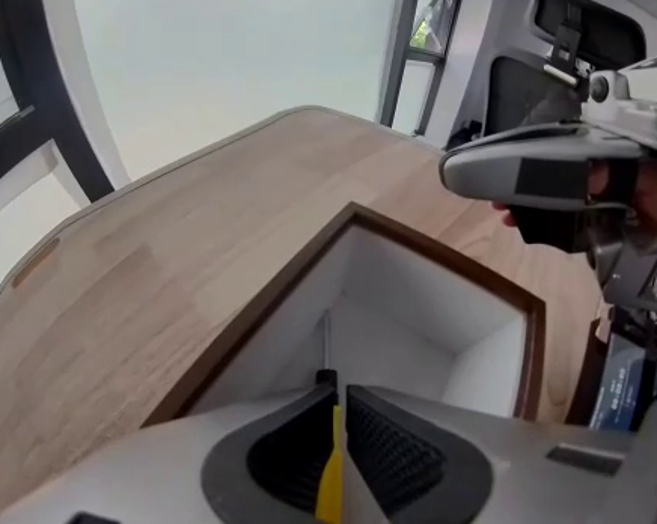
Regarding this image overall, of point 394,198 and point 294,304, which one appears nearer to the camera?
point 294,304

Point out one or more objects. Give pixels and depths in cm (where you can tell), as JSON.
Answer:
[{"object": "thin metal shaft", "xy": [326, 339], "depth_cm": 16.9}, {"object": "screwdriver", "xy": [330, 473]}]

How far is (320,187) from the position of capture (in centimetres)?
30.4

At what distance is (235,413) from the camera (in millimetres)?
66

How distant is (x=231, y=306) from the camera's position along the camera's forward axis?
0.191 metres

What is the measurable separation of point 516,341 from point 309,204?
0.824 feet

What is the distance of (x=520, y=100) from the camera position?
0.481 metres

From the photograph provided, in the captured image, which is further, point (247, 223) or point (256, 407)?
point (247, 223)

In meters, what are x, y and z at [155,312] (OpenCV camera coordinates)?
(-0.161, 0.045, 0.182)

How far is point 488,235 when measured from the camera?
0.267m

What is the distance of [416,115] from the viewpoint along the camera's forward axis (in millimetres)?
1894

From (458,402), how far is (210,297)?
0.213 m

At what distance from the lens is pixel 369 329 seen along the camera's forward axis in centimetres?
17.6

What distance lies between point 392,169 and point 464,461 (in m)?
0.378

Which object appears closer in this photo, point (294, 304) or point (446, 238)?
point (294, 304)

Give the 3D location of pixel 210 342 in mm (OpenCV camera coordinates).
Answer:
(-98, 65, 170)

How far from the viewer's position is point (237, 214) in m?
0.265

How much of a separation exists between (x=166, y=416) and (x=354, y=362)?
12.6 cm
